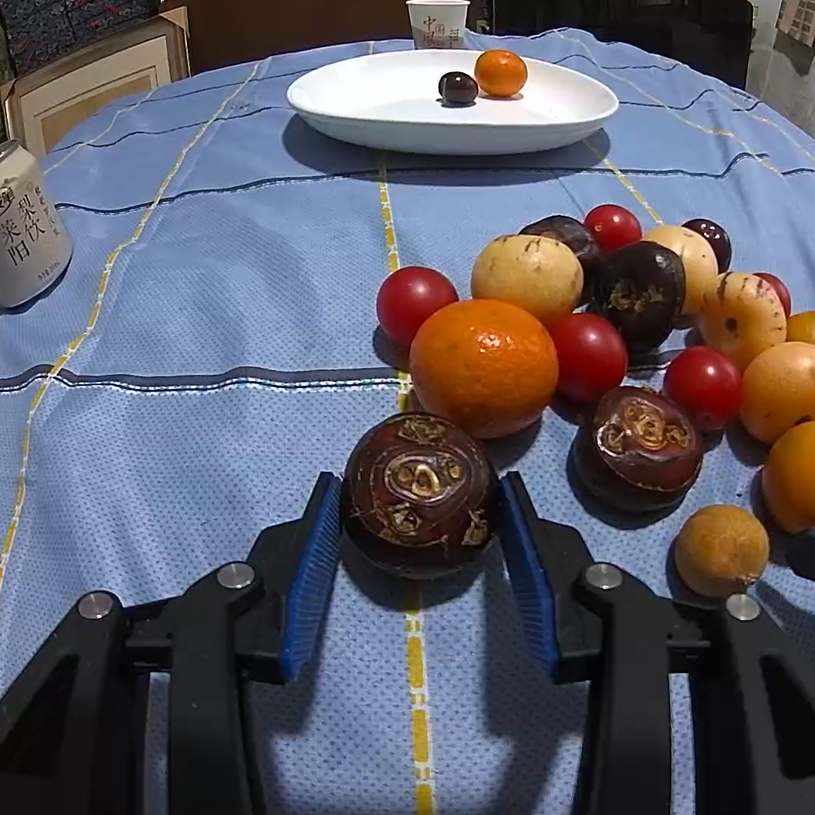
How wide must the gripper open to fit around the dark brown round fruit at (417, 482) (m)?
0.036 metres
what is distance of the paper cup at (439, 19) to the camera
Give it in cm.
42.5 centimetres
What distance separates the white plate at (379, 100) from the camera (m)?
0.362 metres
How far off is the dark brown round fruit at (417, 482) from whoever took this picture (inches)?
4.3 inches
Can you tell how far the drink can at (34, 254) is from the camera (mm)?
201 millimetres
